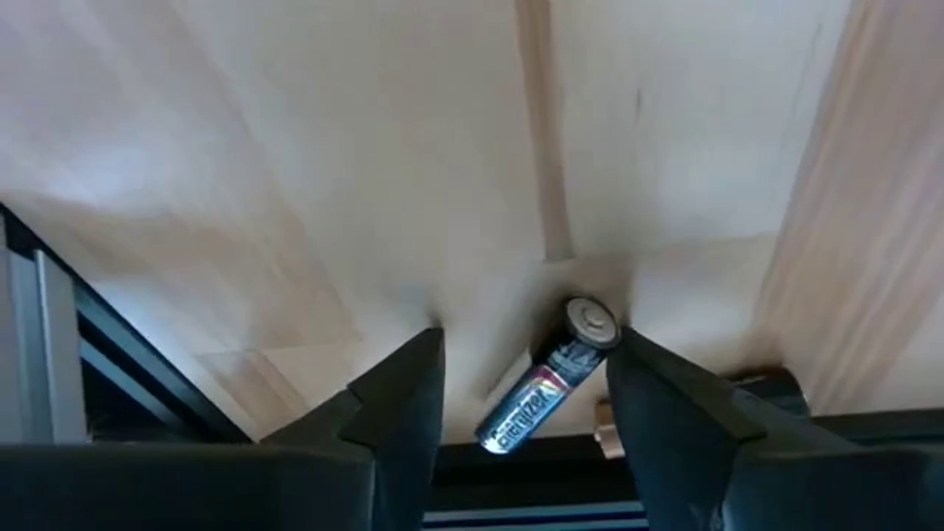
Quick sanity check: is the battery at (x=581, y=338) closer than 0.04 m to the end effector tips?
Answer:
yes
